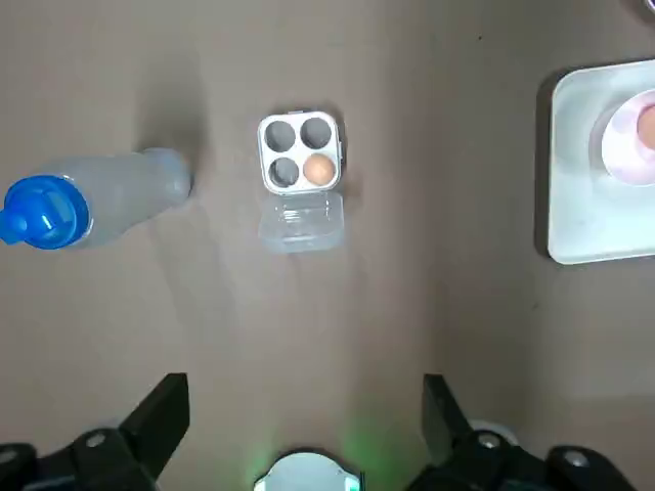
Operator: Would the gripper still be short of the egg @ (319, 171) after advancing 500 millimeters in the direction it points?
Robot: nope
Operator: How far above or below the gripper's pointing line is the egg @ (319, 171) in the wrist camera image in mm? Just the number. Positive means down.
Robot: -107
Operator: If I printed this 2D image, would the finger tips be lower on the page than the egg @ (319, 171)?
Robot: yep
